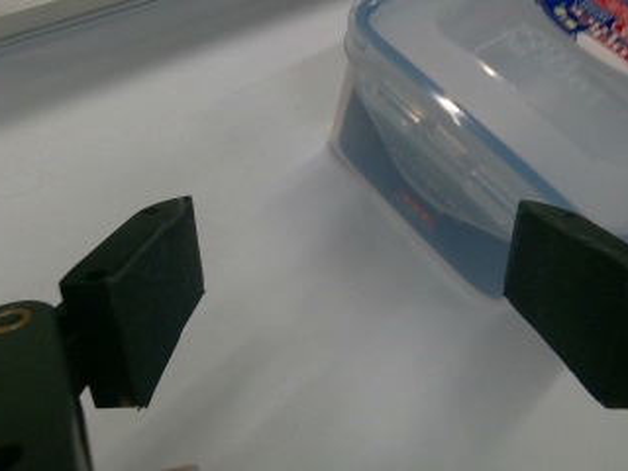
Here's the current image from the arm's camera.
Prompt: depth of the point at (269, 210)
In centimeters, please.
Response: 18.0 cm

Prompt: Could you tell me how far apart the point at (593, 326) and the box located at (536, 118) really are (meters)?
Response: 0.077 m

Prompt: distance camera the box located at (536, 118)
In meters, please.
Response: 0.129 m

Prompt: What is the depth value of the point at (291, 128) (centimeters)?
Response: 20.4 cm

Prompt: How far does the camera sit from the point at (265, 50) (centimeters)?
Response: 22.7 cm

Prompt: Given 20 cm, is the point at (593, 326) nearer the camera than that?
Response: yep

